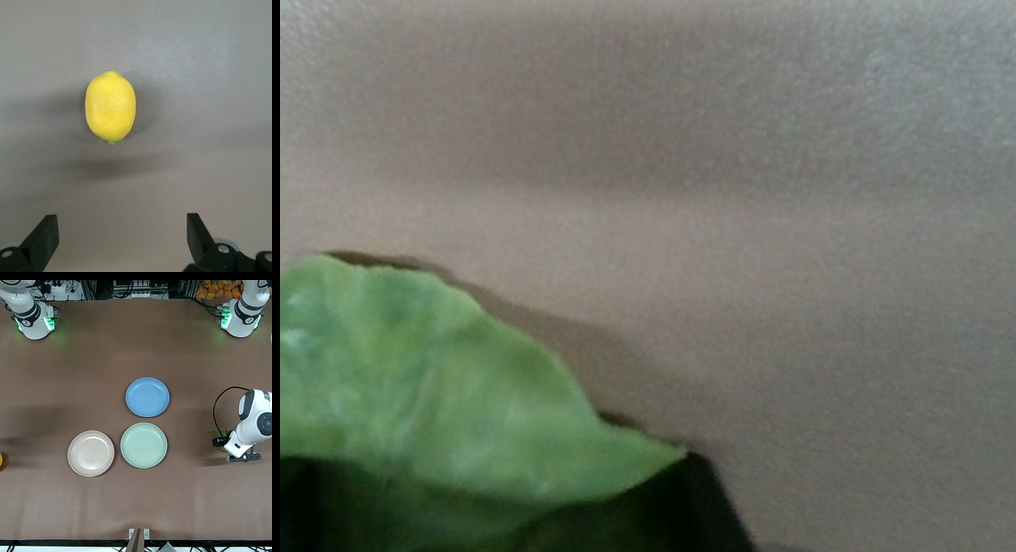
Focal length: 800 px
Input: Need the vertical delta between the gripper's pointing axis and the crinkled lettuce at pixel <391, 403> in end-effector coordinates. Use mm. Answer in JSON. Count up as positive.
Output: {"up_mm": 34}
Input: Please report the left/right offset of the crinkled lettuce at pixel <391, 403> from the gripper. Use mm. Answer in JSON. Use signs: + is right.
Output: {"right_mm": -13}
